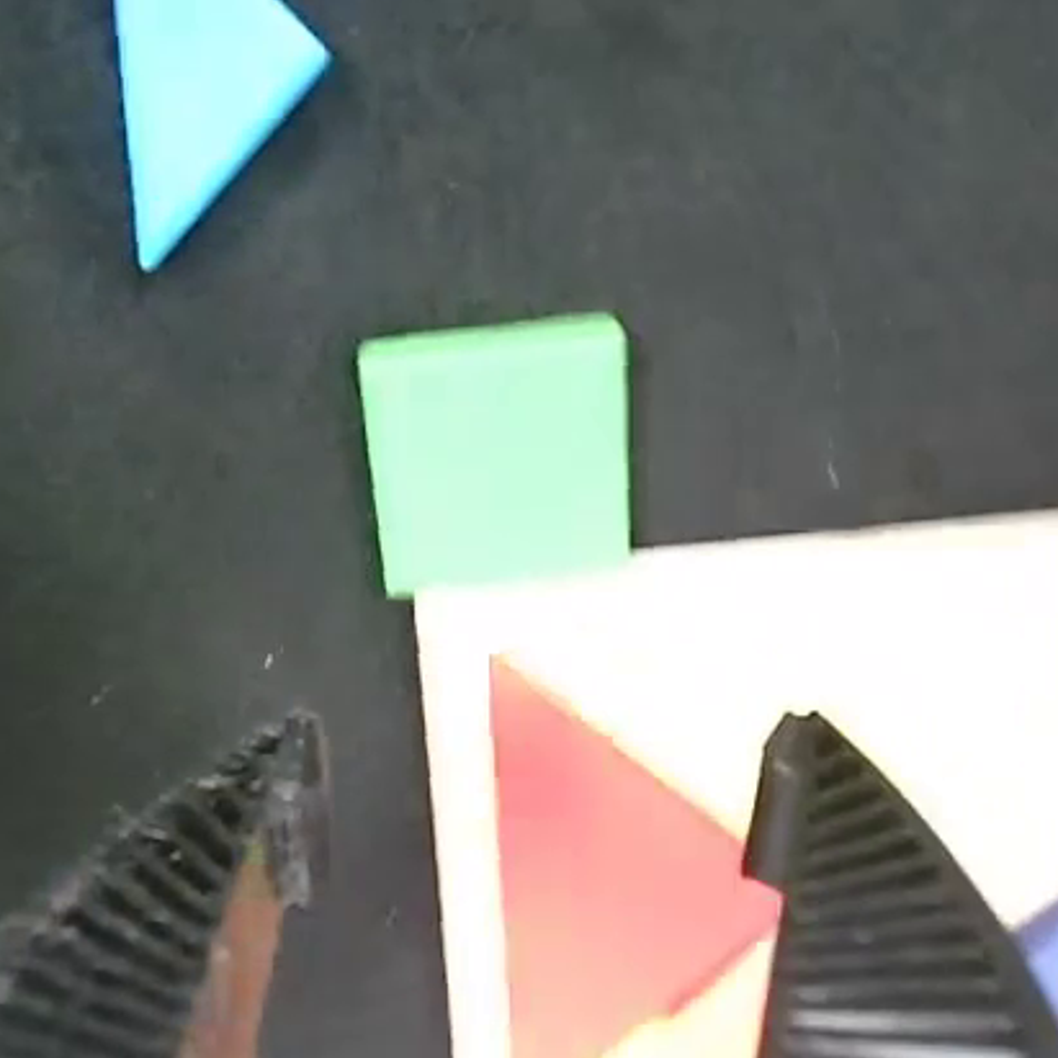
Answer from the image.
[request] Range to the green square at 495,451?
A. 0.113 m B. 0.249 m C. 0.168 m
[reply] C
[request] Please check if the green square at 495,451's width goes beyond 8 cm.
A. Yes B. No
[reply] B
